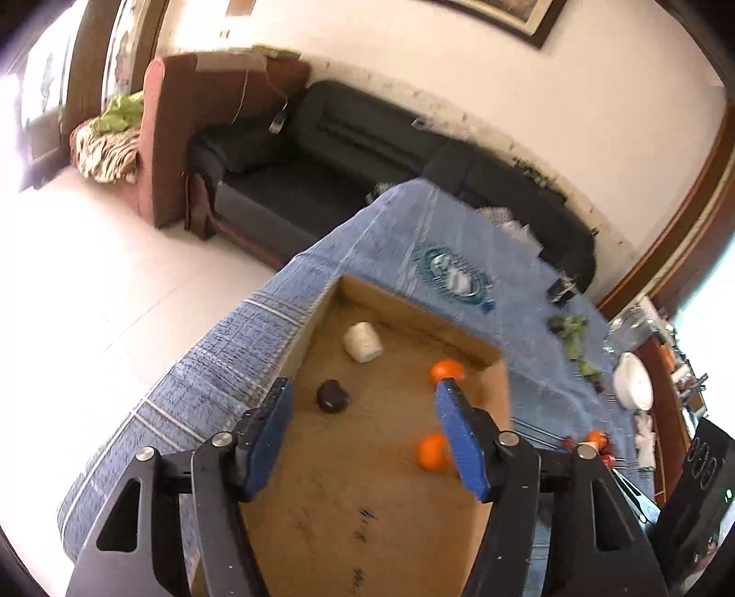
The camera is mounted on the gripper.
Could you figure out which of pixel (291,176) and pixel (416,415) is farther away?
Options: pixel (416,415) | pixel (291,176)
pixel (291,176)

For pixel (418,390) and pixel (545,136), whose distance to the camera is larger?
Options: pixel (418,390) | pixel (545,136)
pixel (545,136)

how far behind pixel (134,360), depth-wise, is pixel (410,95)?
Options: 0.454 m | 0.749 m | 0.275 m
0.454 m

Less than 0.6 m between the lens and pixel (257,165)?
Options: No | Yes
No

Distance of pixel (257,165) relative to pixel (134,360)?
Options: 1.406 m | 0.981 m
0.981 m

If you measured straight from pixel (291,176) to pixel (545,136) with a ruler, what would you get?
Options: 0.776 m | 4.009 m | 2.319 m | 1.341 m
1.341 m

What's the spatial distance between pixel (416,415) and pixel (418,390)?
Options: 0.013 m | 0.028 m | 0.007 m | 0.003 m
0.028 m

